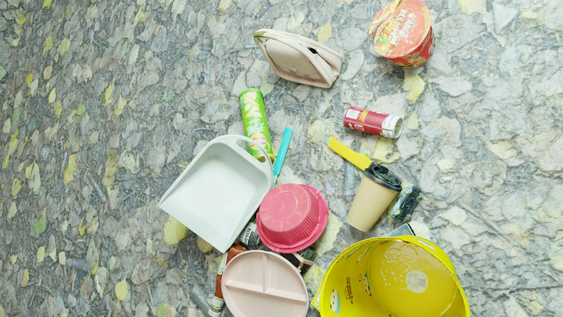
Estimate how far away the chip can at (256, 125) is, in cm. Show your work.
Opposite edges: (248, 88), (262, 161)
True size parallel to the image plane ≈ 21.0 cm
Apparent size = sqrt((262 - 248)^2 + (161 - 88)^2) = 74 px
Focal length ≈ 400 px
Distance = focal length * true size / apparent size = 400 * 21.0 / 74 = 113.5 cm
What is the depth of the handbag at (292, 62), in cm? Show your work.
Opposite edges: (253, 37), (342, 60)
True size parallel to the image plane ≈ 23.2 cm
Apparent size = sqrt((342 - 253)^2 + (60 - 37)^2) = 92 px
Distance = focal length * true size / apparent size = 400 * 23.2 / 92 = 100.9 cm
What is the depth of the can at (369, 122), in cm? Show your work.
Opposite edges: (344, 115), (402, 129)
True size parallel to the image plane ≈ 14.1 cm
Apparent size = sqrt((402 - 344)^2 + (129 - 115)^2) = 60 px
Distance = focal length * true size / apparent size = 400 * 14.1 / 60 = 94.0 cm
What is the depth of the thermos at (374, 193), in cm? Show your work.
Opposite edges: (390, 171), (349, 223)
True size parallel to the image plane ≈ 15.1 cm
Apparent size = sqrt((390 - 349)^2 + (223 - 171)^2) = 66 px
Distance = focal length * true size / apparent size = 400 * 15.1 / 66 = 91.5 cm
